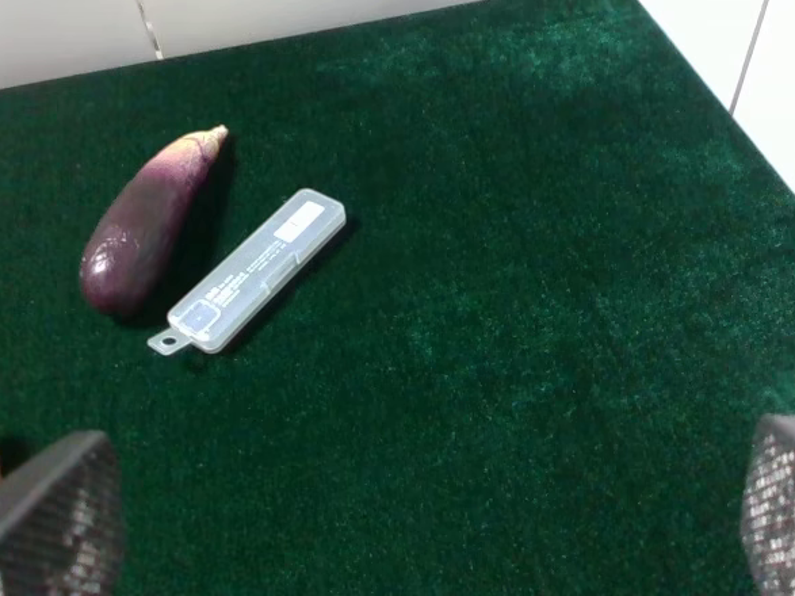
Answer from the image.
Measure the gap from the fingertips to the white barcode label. 397 millimetres
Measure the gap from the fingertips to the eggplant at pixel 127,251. 382 millimetres
